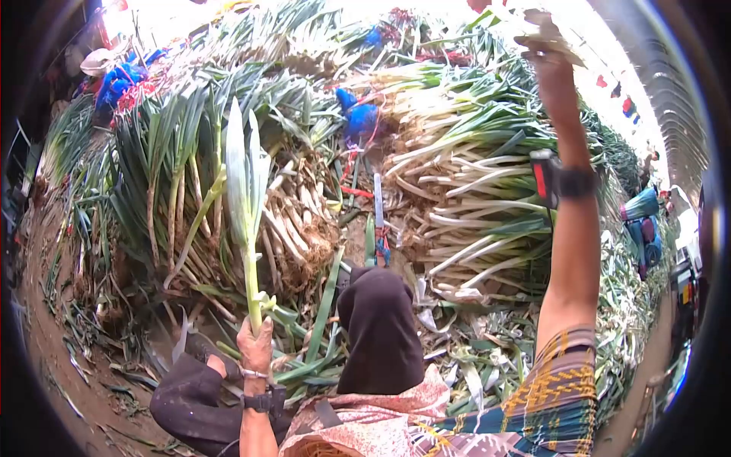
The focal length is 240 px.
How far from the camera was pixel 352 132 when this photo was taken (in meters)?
1.055

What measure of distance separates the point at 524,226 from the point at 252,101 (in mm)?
1182

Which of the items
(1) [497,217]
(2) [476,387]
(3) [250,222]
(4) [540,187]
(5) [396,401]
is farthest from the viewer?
(1) [497,217]

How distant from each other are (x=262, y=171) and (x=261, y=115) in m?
0.350

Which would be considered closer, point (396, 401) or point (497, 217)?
point (396, 401)

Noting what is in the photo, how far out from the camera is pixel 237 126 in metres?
0.535

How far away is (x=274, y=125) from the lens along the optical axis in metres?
0.816

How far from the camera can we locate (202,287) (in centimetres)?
64.3

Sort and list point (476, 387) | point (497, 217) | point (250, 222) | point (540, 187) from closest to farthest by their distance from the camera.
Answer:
point (540, 187)
point (250, 222)
point (476, 387)
point (497, 217)

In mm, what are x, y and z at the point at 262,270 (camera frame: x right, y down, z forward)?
(-350, 168, 772)

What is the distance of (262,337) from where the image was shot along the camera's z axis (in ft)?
1.161

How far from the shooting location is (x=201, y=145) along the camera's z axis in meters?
0.640

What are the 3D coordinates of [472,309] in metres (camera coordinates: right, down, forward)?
(0.437, 0.340, 0.798)

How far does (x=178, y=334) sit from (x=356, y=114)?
3.974ft

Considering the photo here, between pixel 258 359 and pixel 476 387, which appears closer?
pixel 258 359

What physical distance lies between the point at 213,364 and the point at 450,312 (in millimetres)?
856

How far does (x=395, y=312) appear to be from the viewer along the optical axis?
1.132 ft

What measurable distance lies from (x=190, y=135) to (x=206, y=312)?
61.0 cm

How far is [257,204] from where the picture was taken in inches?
18.86

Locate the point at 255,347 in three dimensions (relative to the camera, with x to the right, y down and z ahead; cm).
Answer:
(-18.0, 21.4, 33.1)

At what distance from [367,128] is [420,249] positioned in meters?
0.599

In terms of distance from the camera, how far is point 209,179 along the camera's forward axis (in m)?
0.642

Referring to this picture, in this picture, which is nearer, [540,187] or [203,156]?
[540,187]
